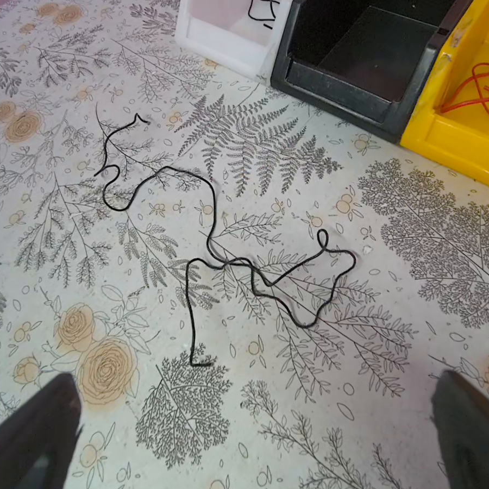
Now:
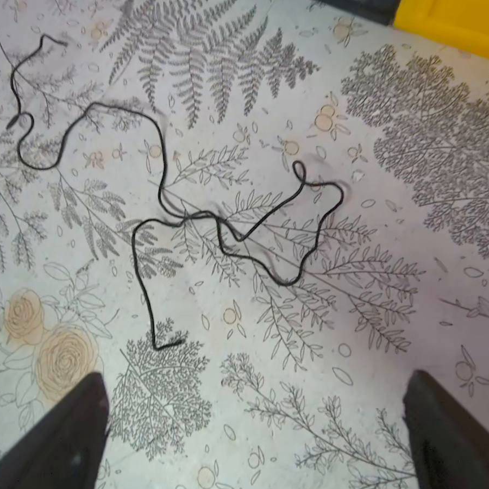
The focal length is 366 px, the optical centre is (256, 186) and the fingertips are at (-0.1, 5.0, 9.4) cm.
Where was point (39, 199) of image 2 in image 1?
[108, 233]
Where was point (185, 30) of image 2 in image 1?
[242, 126]
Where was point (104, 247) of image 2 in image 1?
[155, 278]
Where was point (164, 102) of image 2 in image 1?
[219, 175]
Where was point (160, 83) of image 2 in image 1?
[218, 161]
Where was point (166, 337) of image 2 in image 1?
[198, 359]
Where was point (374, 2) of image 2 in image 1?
[386, 127]
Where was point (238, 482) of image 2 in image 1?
out of view
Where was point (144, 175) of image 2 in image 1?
[196, 226]
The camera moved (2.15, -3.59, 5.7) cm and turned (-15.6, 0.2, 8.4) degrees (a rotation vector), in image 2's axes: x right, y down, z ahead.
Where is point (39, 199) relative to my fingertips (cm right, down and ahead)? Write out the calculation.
Same point in image 1: (108, 233)
Lens distortion: small
With the camera's turn undone = (108, 233) rotated by (15.6, -0.2, -8.4) degrees = (108, 154)
Shift in x = 108 - 39 = 69 px
Pixels from centre = 108 - 256 = -148 px
Depth = (focal length · move right - pixels from centre · move ahead) / shift = (366 · 2.15 - (-148) · 5.7) / 69 = (786.9 - (-843.6)) / 69 = 1630.5 / 69 = 23.6 cm
Right of the camera = (x - centre x) · depth / focal length = (39 - 256) · 23.6 / 366 = -14.0 cm
Down from the camera = (y - centre y) · depth / focal length = (199 - 186) · 23.6 / 366 = 0.8 cm
Offset = (right, down, depth) - fingertips = (-14.0, 0.8, 23.6) - (-0.1, 5.0, 9.4) = (-13.9, -4.2, 14.2) cm
Between the fingers? no
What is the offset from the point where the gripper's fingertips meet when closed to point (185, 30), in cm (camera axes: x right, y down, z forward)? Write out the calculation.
Same point in image 1: (242, 126)
Lens distortion: small
With the camera's turn undone = (242, 126) rotated by (15.6, -0.2, -8.4) degrees = (222, 20)
Shift in x = 222 - 185 = 37 px
Pixels from centre = 222 - 256 = -34 px
Depth = (focal length · move right - pixels from centre · move ahead) / shift = (366 · 2.15 - (-34) · 5.7) / 37 = (786.9 - (-193.8)) / 37 = 980.7 / 37 = 26.5 cm
Right of the camera ≈ -5.1 cm
Down from the camera ≈ -10.6 cm
Offset = (right, down, depth) - fingertips = (-5.1, -10.6, 26.5) - (-0.1, 5.0, 9.4) = (-5.0, -15.6, 17.1) cm
Between the fingers? no
